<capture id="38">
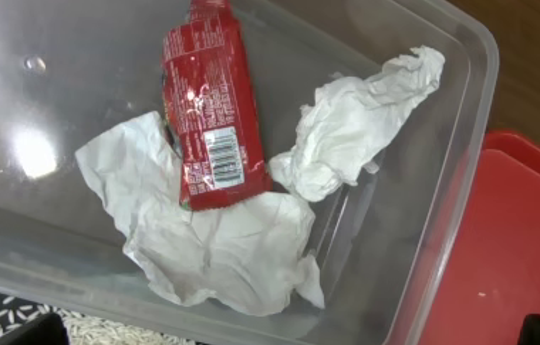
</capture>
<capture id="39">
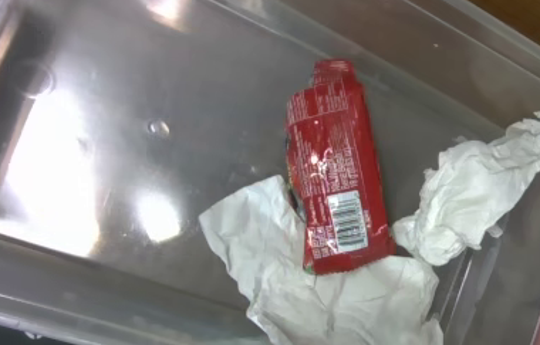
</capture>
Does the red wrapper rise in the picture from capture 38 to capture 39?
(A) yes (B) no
B

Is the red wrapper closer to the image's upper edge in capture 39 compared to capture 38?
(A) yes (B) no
B

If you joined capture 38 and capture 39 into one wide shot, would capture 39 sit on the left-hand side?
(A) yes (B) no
A

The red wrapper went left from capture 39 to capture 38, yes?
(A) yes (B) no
A

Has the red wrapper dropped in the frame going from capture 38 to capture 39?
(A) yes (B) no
A

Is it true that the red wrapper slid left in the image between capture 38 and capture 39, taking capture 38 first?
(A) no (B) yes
A

